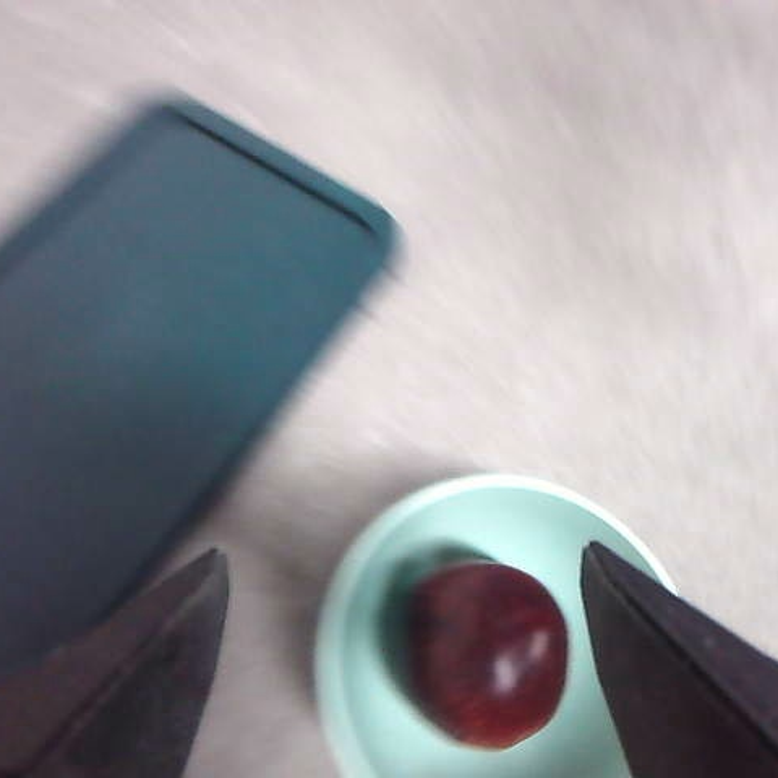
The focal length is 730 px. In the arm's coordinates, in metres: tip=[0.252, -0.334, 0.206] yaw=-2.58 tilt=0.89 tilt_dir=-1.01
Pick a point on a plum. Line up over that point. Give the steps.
Plum: at (491, 652)
Spot straight below the gripper: (411, 696)
Error right in the image ~ 0.025 m
Error up in the image ~ 0.009 m
Image right, in the arm's axes = (cos(yaw), sin(yaw)) = (cos(-2.58), sin(-2.58)) = (-0.846, -0.533)
Image up, in the arm's axes = (-sin(yaw), cos(yaw)) = (0.533, -0.846)
Move = error right * image right + error up * image up = 0.025 * (-0.846, -0.533) + 0.009 * (0.533, -0.846) = (-0.016, -0.021) m
Goal = tip + move = (0.252, -0.334) + (-0.016, -0.021) = (0.236, -0.355) m
Length of the move = sqrt((-0.016)**2 + (-0.021)**2) = 0.026 m
Lined up to begin with (within 0.02 m)? 0.026 >= 0.02, so no
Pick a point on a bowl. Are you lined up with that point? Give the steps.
Bowl: at (357, 649)
Spot straight below the gripper: (411, 696)
Error right in the image ~ -0.020 m
Error up in the image ~ 0.019 m
Image right, in the arm's axes = (cos(yaw), sin(yaw)) = (cos(-2.58), sin(-2.58)) = (-0.846, -0.533)
Image up, in the arm's axes = (-sin(yaw), cos(yaw)) = (0.533, -0.846)
Move = error right * image right + error up * image up = -0.020 * (-0.846, -0.533) + 0.019 * (0.533, -0.846) = (0.027, -0.005) m
Goal = tip + move = (0.252, -0.334) + (0.027, -0.005) = (0.279, -0.339) m
Length of the move = sqrt(0.027**2 + (-0.005)**2) = 0.027 m
Lined up (within 0.02 m)? 0.027 >= 0.02, so no
